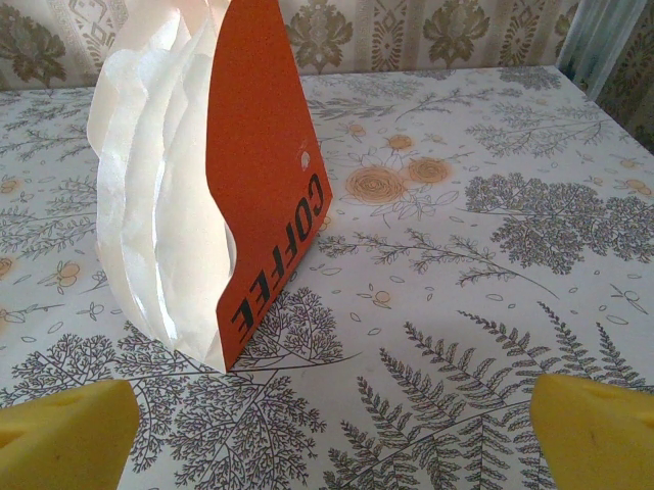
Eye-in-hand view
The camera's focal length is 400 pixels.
### The spot at (x=190, y=138) is how far from the camera, in cm? Reply in plain English.
Around 13.8 cm.

### Give the 3D distance separating the spot at (x=190, y=138) and the spot at (x=572, y=246). Use cm. Reply in plain English.
Around 21.9 cm.

### What distance is the spot at (x=480, y=216) from the camera at, in cm? Reply in plain English.
That's 25.2 cm.

### I'd like the distance from the camera to the spot at (x=41, y=386). Use cm. Reply in plain English.
About 17.8 cm.

